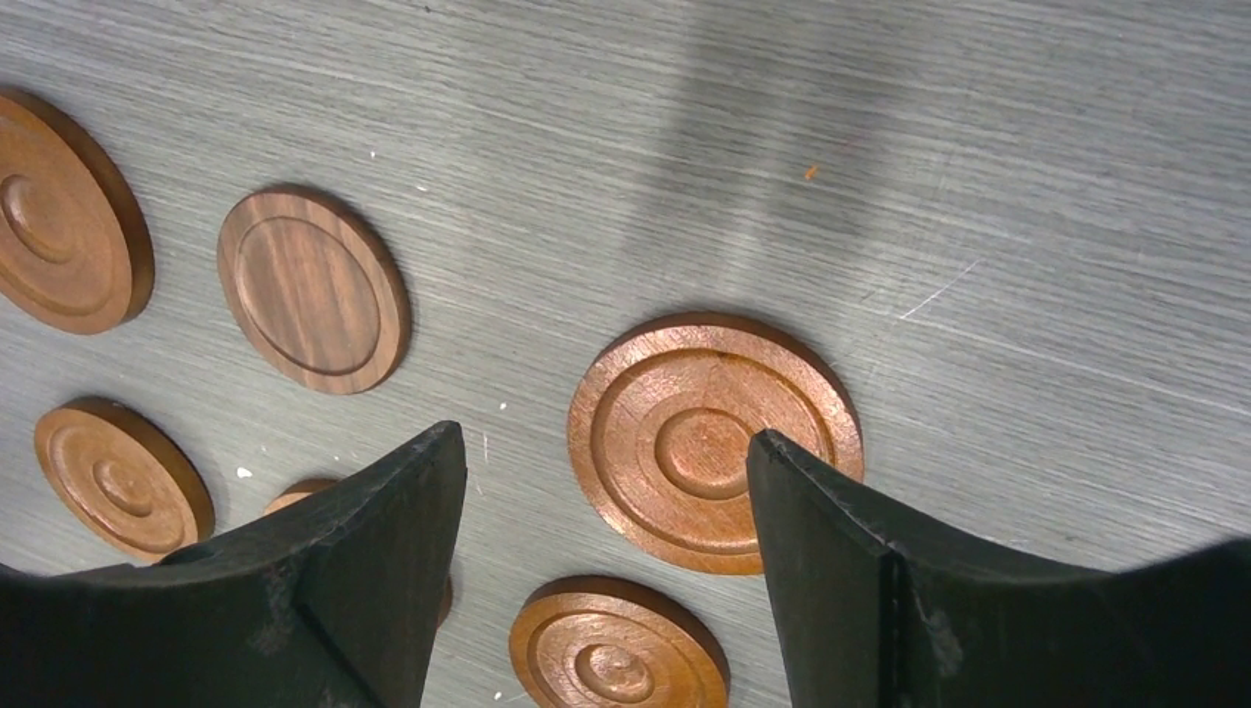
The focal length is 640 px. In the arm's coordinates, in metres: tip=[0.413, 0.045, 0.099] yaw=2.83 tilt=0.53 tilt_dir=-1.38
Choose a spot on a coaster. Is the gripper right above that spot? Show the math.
Coaster: at (705, 379)
Spot straight below the gripper: (669, 327)
Error right in the image ≈ 0.013 m
Error up in the image ≈ -0.020 m
Image right, in the arm's axes = (cos(yaw), sin(yaw)) = (cos(2.83), sin(2.83)) = (-0.952, 0.307)
Image up, in the arm's axes = (-sin(yaw), cos(yaw)) = (-0.307, -0.952)
Move = error right · image right + error up · image up = 0.013 · (-0.952, 0.307) + (-0.020) · (-0.307, -0.952) = (-0.006, 0.023) m
New position = tip + move = (0.413, 0.045) + (-0.006, 0.023) = (0.407, 0.068) m
Length of the move = √((-0.006)² + 0.023²) = 0.024 m
Lined up (within 0.02 m)? 0.024 ≥ 0.02, so no
